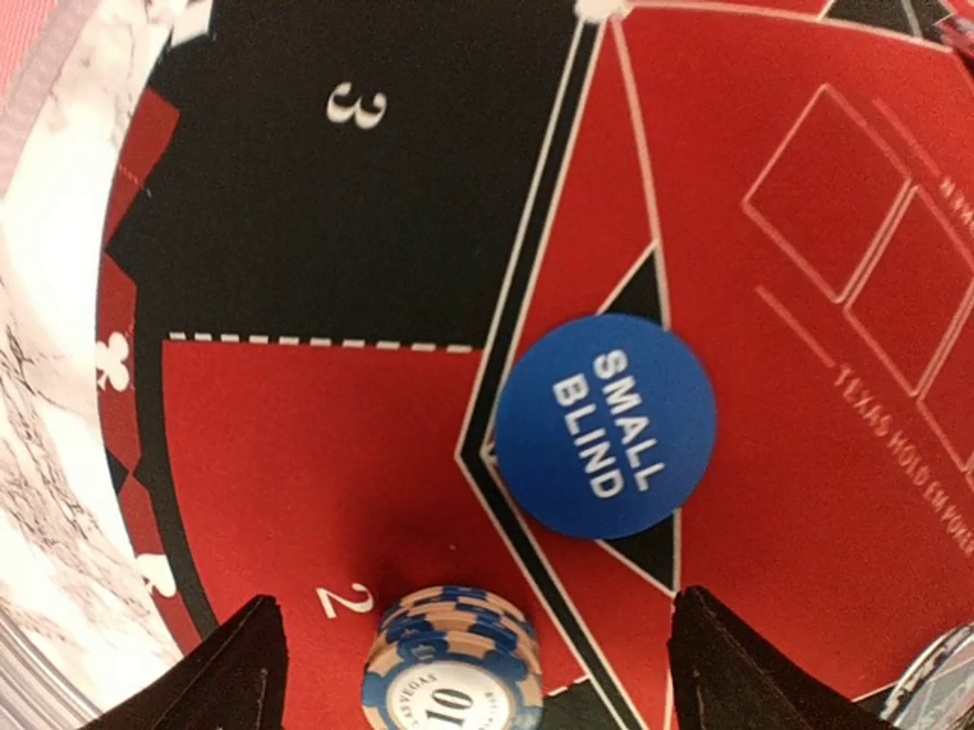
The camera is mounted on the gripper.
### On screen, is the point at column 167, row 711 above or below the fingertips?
below

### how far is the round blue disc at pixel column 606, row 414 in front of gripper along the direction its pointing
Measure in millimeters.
about 29 mm

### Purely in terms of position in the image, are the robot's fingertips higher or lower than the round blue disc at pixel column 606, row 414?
lower

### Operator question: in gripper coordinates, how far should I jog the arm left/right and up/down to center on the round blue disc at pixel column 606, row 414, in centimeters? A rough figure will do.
right 3 cm / up 3 cm

